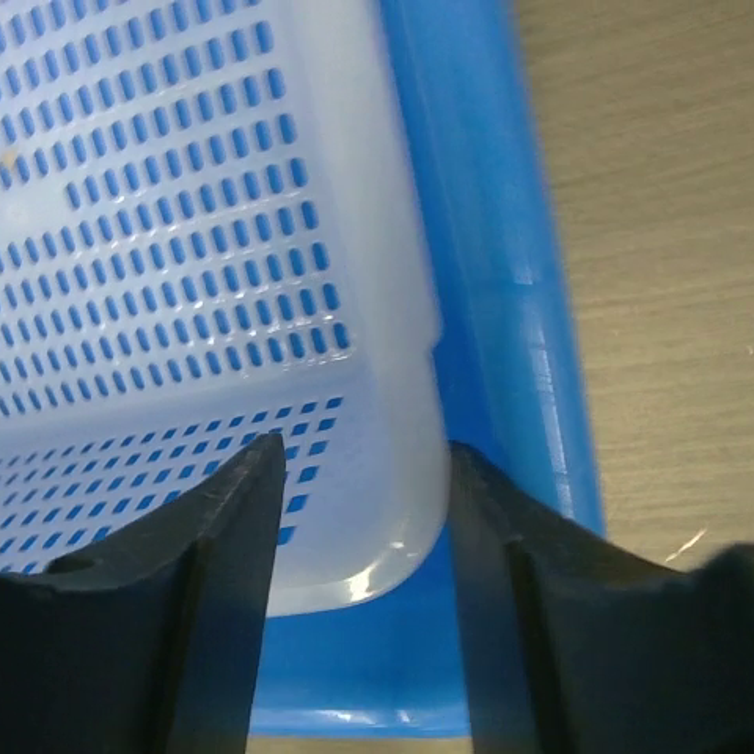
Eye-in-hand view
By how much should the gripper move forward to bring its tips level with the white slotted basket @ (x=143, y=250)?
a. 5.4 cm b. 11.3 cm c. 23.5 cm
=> b
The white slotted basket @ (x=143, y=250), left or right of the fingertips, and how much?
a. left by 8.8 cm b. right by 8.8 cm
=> a
